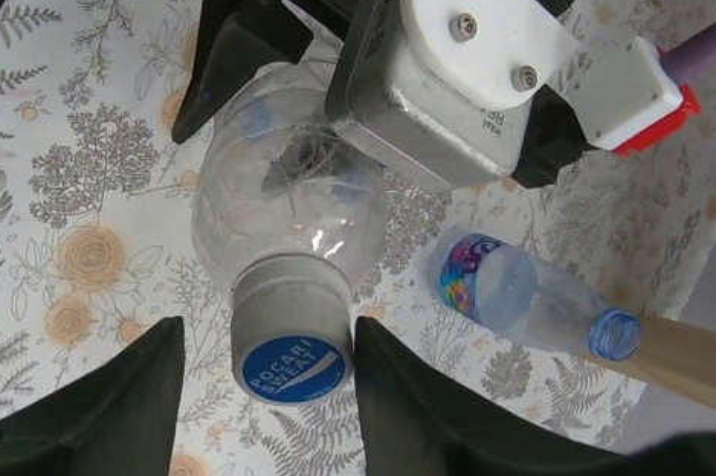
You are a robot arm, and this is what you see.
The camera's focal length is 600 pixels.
Query: Which is the more compact object in reality, the cap at (x=292, y=299) or the bottle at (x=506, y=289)?
Result: the cap
Query: In the wrist camera image, does the blue label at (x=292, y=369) need to be moved right or left to be at the bottle?
Result: right
Query: From the camera's point of view, does the bottle need to move closer or farther to get to the cap at (x=292, y=299)?
Result: closer
Query: Which is it for the bottle to reach the blue label: farther from the camera, or closer to it?
Result: closer
Query: Compared with the cap at (x=292, y=299), is the bottle on the right or the left in the picture?
Result: right
Query: If the gripper fingers can only open to 1 cm, is the blue label narrow enough to fit between them?
Result: no
